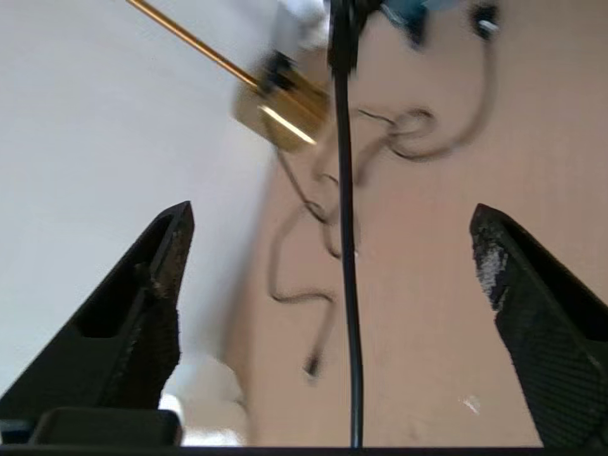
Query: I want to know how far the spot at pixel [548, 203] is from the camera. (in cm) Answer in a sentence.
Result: Its depth is about 37 cm.
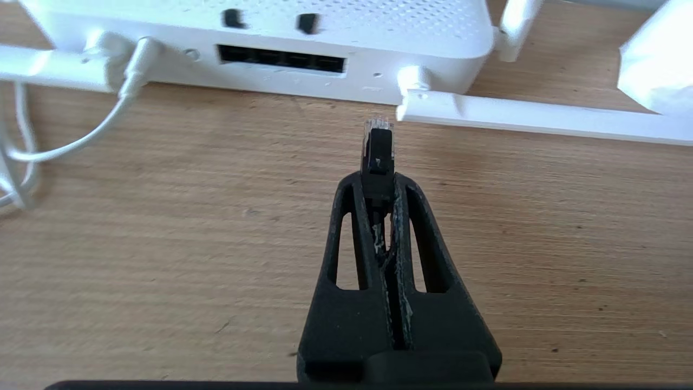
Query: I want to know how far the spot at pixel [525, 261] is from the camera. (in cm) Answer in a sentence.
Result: Its depth is about 15 cm.
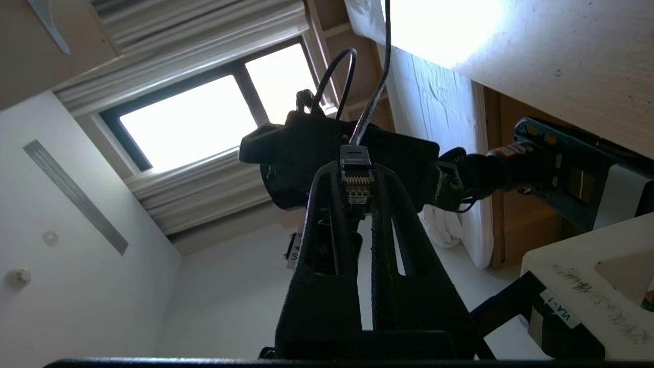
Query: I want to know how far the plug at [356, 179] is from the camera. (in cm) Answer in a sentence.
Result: Its depth is about 12 cm.
